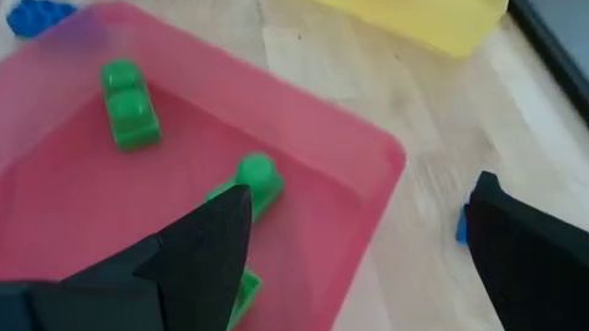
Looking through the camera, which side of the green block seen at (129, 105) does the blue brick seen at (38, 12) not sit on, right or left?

Right

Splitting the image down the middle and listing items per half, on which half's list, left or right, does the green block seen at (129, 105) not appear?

Right

